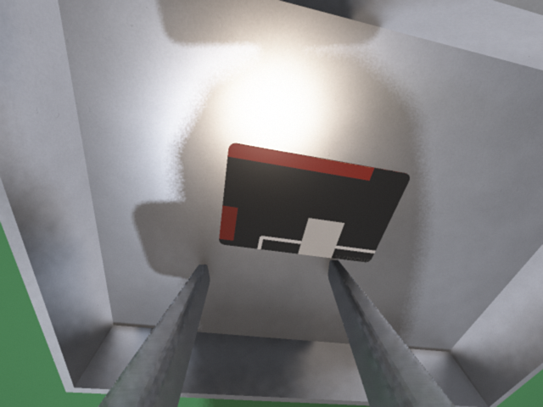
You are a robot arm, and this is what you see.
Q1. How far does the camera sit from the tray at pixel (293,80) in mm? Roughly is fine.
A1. 88

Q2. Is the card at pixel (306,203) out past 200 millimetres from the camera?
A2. no

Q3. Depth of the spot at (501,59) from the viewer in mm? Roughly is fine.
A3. 88

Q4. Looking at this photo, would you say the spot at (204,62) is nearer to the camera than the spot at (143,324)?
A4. yes

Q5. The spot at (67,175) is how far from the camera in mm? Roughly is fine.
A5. 89

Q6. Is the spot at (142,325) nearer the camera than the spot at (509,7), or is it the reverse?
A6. spot at (509,7)

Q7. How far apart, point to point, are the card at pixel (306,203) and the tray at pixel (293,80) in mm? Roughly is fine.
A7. 54

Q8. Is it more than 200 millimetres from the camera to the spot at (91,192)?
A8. no

